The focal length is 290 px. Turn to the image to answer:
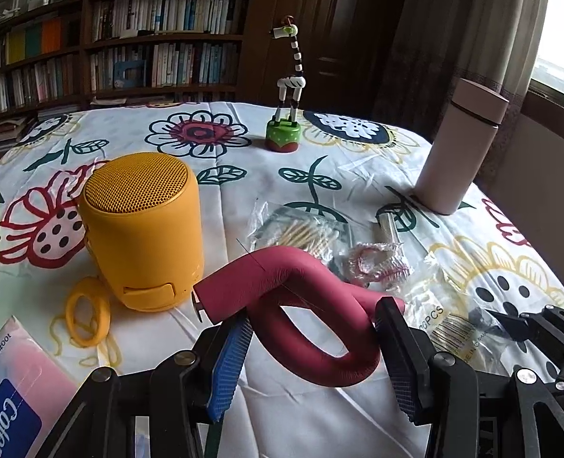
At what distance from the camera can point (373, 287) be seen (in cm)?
21.3

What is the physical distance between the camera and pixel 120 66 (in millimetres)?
1093

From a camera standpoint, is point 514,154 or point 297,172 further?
point 514,154

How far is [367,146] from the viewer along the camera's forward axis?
1.394ft

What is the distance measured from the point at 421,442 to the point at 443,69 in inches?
57.60

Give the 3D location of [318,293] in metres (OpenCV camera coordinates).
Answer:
(0.013, 0.023, 0.104)

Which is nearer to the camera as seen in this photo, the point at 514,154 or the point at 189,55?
the point at 514,154

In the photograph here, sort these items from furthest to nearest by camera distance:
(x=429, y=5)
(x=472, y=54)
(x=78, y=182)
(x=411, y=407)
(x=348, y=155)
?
1. (x=429, y=5)
2. (x=472, y=54)
3. (x=348, y=155)
4. (x=78, y=182)
5. (x=411, y=407)

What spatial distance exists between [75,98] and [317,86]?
1.324 m

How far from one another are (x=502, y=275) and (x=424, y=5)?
1480 millimetres

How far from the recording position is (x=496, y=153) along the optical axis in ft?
3.187

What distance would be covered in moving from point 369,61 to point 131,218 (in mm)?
1767

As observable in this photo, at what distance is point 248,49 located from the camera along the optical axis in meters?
1.196

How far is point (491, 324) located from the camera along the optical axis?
7.54 inches

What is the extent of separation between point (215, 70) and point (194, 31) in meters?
0.228

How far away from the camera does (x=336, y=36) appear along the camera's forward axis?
1366mm

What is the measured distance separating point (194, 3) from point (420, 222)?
4.473 ft

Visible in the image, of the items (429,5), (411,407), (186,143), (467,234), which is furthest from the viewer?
(429,5)

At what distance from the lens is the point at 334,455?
119 millimetres

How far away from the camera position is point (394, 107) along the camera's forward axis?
1.383 m

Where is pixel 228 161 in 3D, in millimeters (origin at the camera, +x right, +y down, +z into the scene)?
(-61, -77, 325)

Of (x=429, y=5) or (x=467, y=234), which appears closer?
(x=467, y=234)

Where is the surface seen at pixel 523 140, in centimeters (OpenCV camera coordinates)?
(97.7, -36.8, 85.7)
